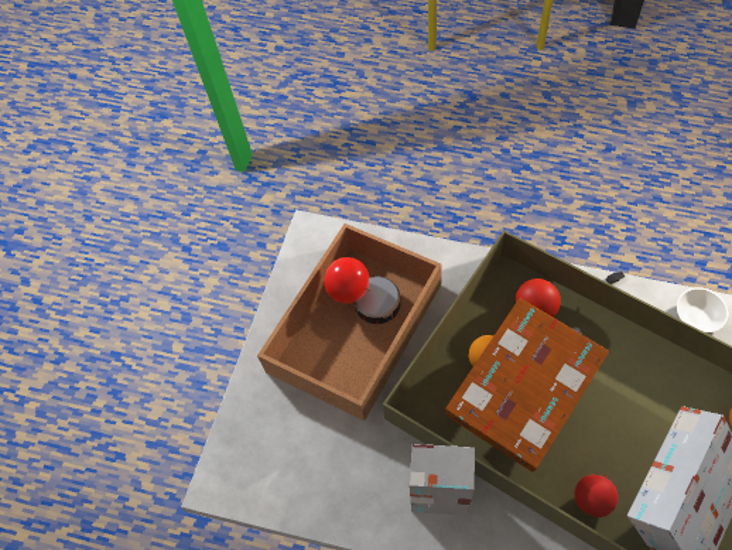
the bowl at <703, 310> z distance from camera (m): 1.26
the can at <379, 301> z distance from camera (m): 1.28
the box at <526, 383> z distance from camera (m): 1.09
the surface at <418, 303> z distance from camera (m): 1.23
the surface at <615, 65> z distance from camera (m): 2.46
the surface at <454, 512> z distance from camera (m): 1.10
